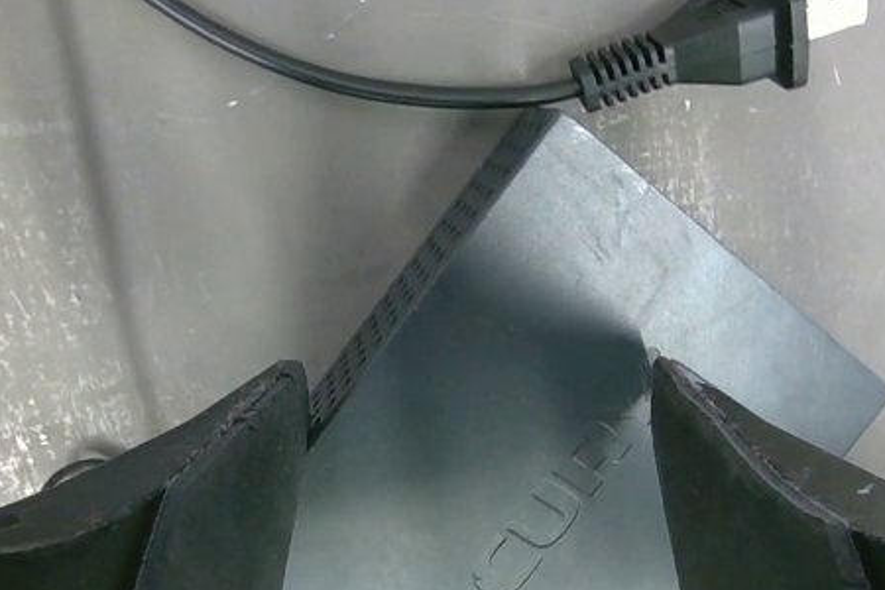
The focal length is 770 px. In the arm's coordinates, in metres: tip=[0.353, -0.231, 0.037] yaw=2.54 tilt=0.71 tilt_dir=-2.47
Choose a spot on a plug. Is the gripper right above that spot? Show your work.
Plug: at (744, 34)
Going straight down, the gripper lands at: (481, 381)
Offset right in the picture ≈ 0.050 m
Offset up in the picture ≈ 0.065 m
Picture right, in the arm's axes = (cos(yaw), sin(yaw)) = (cos(2.54), sin(2.54)) = (-0.824, 0.566)
Picture up, in the arm's axes = (-sin(yaw), cos(yaw)) = (-0.566, -0.824)
Move = offset right * picture right + offset up * picture up = 0.050 * (-0.824, 0.566) + 0.065 * (-0.566, -0.824) = (-0.078, -0.025) m
New position = tip + move = (0.353, -0.231) + (-0.078, -0.025) = (0.275, -0.256) m
Length of the move = sqrt((-0.078)^2 + (-0.025)^2) = 0.082 m
Lined up (within 0.02 m)? 0.082 >= 0.02, so no
